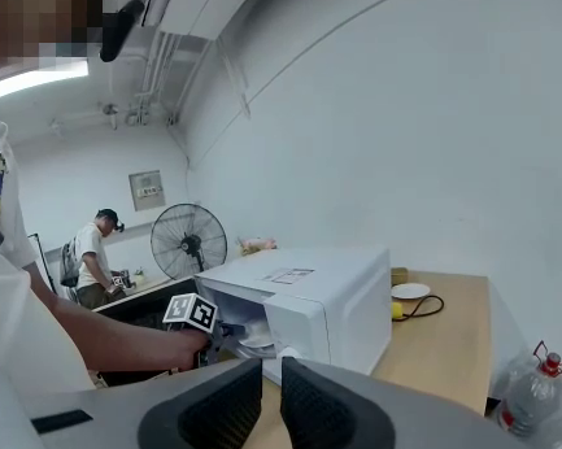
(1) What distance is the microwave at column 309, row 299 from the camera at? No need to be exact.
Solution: The camera is 22 centimeters from the microwave at column 309, row 299.
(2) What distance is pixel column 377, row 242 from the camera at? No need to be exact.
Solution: The camera is 97 centimeters from pixel column 377, row 242.
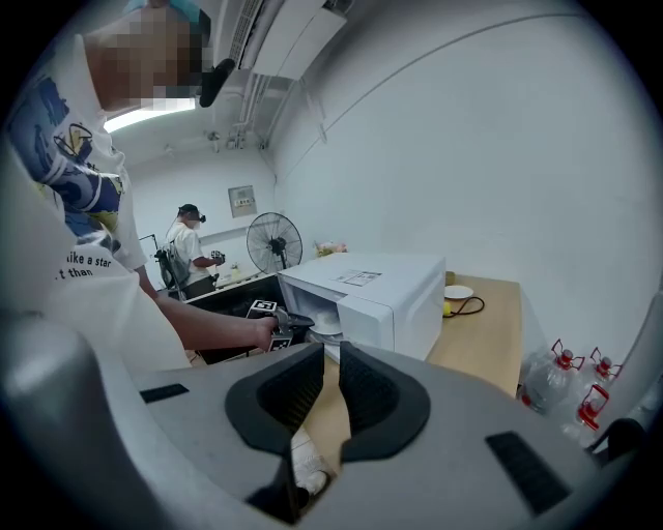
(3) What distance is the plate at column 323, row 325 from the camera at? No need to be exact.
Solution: The camera is 47 centimeters from the plate at column 323, row 325.
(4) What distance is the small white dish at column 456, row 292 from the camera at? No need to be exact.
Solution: The camera is 55 centimeters from the small white dish at column 456, row 292.
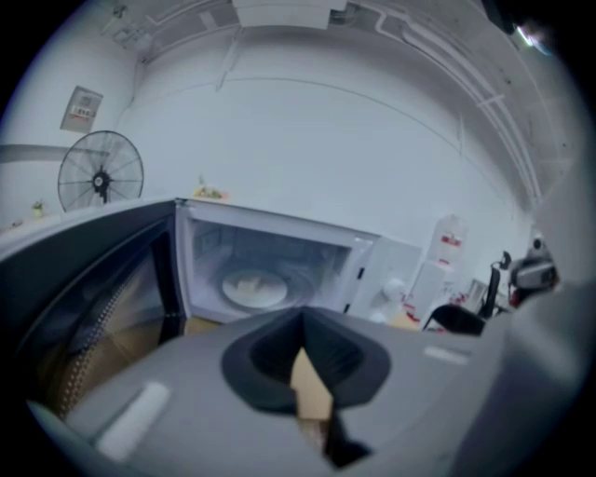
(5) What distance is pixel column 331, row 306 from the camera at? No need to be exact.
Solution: The camera is 24 centimeters from pixel column 331, row 306.
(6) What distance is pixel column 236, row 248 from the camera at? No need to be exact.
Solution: The camera is 46 centimeters from pixel column 236, row 248.
